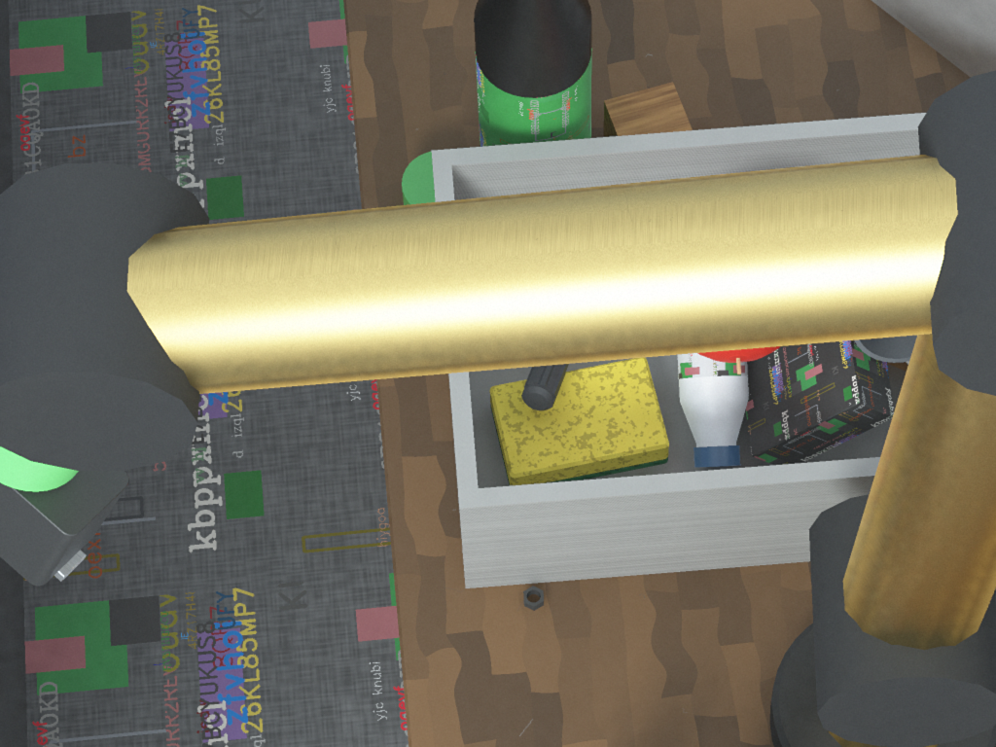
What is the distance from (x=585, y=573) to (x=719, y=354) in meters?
0.171

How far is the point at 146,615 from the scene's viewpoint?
9.076 ft

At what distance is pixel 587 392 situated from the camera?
2.063 m

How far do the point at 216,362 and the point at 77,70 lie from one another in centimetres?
157.1

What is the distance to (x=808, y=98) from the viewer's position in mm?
2202

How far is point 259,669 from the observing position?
273.9cm

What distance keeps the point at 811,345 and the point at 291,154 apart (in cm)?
105.9

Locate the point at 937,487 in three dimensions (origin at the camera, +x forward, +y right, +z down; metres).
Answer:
(1.601, 0.224, 0.058)

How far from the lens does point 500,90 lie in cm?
203.4

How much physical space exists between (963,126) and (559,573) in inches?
26.02

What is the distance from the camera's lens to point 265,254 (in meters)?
1.509

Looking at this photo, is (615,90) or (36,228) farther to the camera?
(615,90)

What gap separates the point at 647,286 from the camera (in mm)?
1453

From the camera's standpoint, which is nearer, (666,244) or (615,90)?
(666,244)

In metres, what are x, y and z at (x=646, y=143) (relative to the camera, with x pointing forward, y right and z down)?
(2.046, 0.097, -0.150)

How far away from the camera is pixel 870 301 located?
56.41 inches

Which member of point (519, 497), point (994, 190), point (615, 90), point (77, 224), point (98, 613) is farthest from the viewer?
point (98, 613)

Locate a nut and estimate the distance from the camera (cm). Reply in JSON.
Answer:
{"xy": [533, 591], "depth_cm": 202.4}
